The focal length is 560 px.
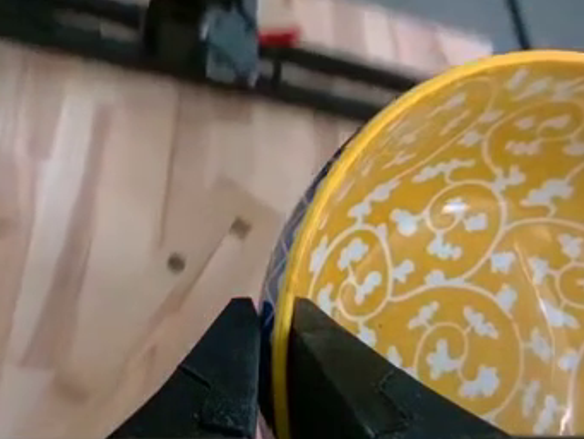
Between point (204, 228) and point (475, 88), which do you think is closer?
point (475, 88)

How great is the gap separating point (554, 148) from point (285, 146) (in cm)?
40.2

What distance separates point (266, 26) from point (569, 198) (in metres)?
0.51

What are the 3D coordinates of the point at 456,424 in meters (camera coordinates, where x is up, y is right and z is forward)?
(-0.022, 0.018, 0.062)

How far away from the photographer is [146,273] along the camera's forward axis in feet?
1.39

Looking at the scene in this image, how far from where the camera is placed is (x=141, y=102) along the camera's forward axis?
502 millimetres

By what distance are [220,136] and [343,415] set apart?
468 millimetres

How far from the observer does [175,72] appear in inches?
20.51

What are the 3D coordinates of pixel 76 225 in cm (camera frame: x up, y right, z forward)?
(-0.5, -16.8, 42.0)

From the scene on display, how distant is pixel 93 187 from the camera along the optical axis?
0.44m

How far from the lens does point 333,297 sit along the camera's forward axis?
0.14m

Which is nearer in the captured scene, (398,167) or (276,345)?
(276,345)

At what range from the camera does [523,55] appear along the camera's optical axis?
0.417 feet

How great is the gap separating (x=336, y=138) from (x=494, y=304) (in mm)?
429

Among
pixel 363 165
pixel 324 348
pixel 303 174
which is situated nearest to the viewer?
pixel 324 348

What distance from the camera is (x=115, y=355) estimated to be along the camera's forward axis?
38.4 centimetres

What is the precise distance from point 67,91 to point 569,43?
2511 mm

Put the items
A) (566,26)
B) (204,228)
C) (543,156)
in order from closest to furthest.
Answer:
(543,156) → (204,228) → (566,26)

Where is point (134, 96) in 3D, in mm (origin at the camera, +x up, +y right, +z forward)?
(111, -144, 501)

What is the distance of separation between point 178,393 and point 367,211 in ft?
0.27

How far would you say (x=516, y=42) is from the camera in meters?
2.37

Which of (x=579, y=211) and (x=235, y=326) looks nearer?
(x=235, y=326)

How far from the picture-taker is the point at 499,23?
7.827ft
